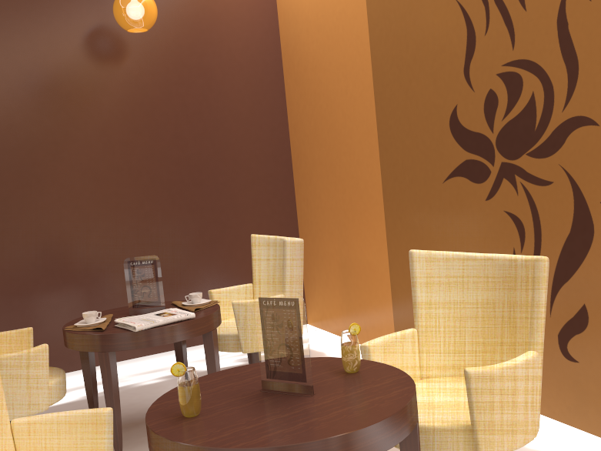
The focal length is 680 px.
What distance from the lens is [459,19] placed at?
3.58 m

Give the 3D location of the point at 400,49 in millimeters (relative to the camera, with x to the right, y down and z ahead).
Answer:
(609, -1069, 4133)

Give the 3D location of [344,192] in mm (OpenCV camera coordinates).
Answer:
(326, -248, 5049)

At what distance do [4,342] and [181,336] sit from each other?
1075mm

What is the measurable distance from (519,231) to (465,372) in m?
1.25

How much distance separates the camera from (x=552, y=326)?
3192mm

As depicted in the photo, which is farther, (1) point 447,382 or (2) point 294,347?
(1) point 447,382

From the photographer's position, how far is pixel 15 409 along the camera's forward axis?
10.9ft

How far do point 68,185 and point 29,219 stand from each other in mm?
369

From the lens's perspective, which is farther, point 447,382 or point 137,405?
point 137,405

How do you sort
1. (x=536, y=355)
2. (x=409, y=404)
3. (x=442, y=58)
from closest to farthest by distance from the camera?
1. (x=409, y=404)
2. (x=536, y=355)
3. (x=442, y=58)

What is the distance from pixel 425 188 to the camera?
4.06 m

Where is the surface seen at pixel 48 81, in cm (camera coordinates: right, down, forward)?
(-183, -105, 507)

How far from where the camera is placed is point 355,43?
4.64 meters

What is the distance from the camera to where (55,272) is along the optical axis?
5.11 meters

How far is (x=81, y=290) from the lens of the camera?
5.20 metres

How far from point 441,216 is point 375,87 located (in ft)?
3.45

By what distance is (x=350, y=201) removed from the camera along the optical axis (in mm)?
4975

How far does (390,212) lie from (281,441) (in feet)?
9.16

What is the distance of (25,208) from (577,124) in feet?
12.5

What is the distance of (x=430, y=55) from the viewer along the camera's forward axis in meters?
3.86

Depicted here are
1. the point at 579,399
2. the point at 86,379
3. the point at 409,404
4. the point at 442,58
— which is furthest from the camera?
the point at 86,379

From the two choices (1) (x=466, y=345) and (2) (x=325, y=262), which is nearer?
(1) (x=466, y=345)
